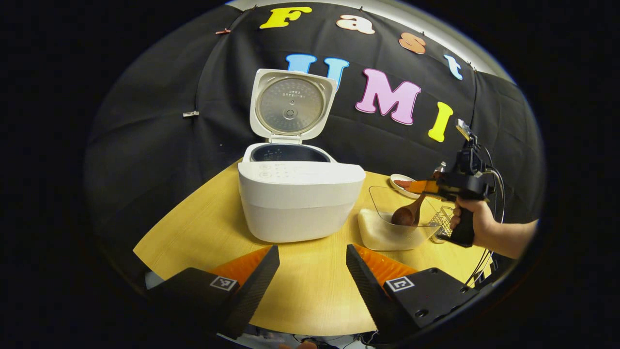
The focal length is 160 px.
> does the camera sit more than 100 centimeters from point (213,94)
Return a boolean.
false
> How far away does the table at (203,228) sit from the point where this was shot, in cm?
28.5 centimeters
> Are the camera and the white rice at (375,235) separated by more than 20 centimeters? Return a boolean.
true
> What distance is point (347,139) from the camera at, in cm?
77.4 centimeters
